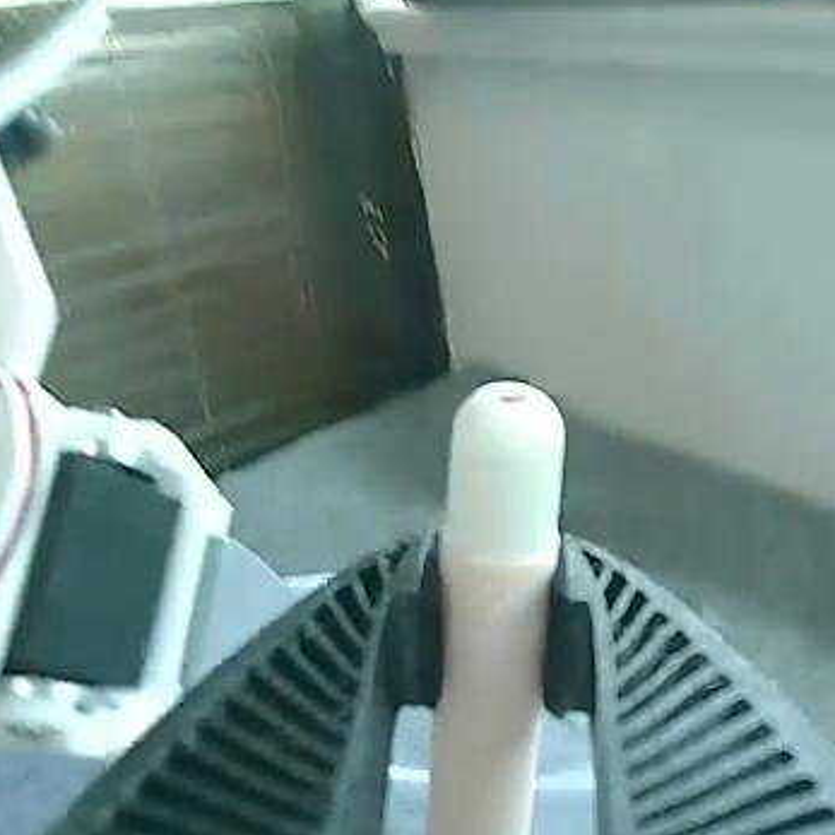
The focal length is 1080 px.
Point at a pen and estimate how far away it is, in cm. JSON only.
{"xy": [496, 504], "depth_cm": 11.5}
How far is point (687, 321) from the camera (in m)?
0.668
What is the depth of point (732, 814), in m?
0.084
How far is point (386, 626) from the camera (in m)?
0.109
